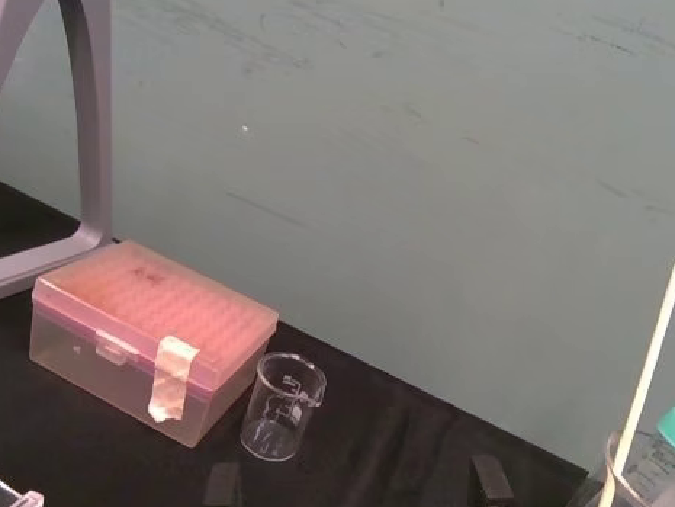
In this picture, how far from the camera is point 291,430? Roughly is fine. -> Around 31 centimeters.
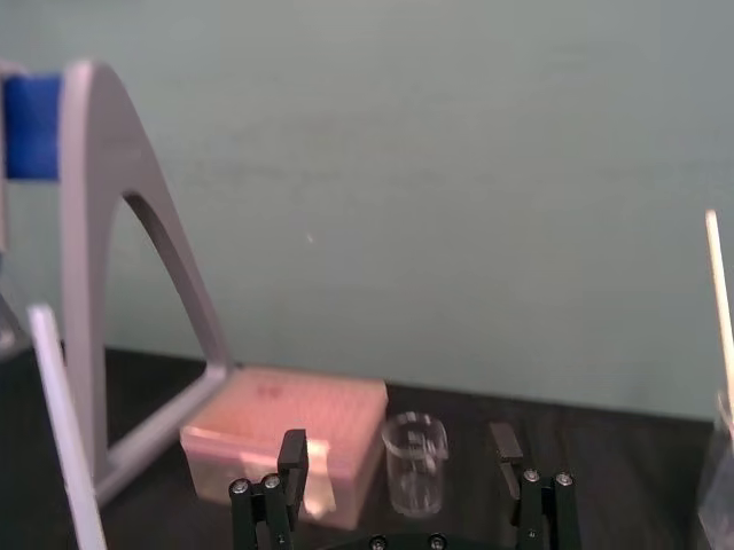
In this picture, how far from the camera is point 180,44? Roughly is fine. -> Around 64 centimeters.
